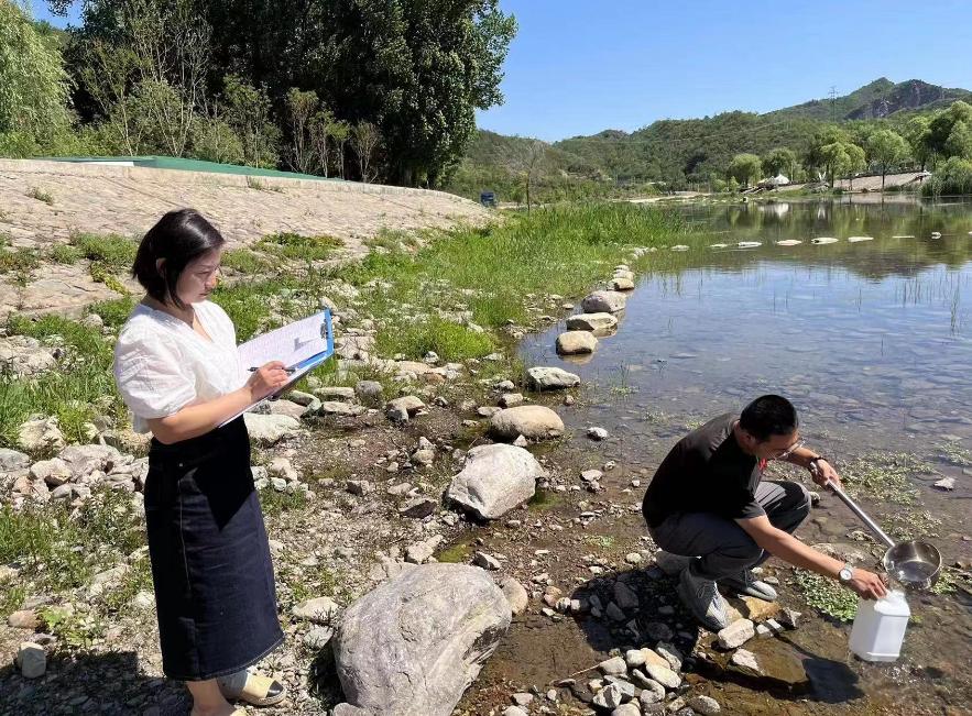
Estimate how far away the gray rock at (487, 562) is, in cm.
368.4
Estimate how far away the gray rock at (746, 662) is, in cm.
296.1
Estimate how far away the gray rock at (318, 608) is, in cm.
306.4
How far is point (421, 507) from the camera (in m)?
4.22
